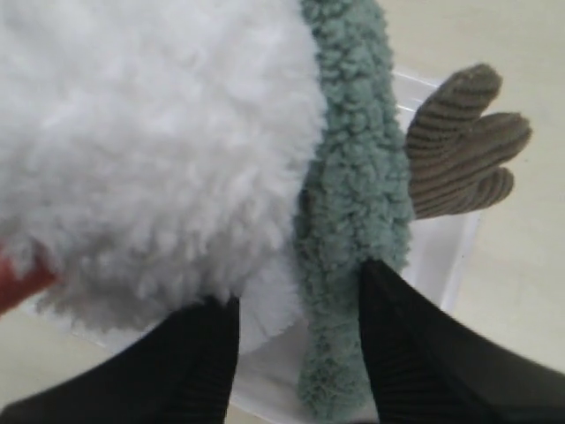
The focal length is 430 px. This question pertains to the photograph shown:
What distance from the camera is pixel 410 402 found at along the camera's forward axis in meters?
0.08

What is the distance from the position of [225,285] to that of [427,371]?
4.9 cm

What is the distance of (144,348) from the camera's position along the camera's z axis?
2.97 inches

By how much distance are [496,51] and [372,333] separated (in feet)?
0.71

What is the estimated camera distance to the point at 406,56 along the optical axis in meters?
0.26

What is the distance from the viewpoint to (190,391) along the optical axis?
0.07 m

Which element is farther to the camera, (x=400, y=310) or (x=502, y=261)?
(x=502, y=261)

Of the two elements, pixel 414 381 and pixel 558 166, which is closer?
pixel 414 381

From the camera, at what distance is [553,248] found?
8.96 inches

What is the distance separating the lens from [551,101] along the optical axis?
0.25 m

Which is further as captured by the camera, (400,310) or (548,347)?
(548,347)

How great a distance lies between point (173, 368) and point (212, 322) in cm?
2.0

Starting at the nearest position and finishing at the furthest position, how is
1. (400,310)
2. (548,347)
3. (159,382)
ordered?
1. (159,382)
2. (400,310)
3. (548,347)

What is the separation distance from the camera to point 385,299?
0.307 ft

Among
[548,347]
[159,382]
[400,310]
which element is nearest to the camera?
[159,382]

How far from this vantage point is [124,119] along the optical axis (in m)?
0.08

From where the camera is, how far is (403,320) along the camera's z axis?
3.30 inches

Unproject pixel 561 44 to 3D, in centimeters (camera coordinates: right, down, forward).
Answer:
(16.3, -8.7, 25.4)

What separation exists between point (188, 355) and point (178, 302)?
0.079 ft

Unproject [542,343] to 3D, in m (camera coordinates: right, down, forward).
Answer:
(0.129, 0.073, 0.217)

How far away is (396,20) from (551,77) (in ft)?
0.31

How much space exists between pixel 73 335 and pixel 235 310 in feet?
0.51

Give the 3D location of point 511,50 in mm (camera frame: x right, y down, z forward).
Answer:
(133, -83, 255)
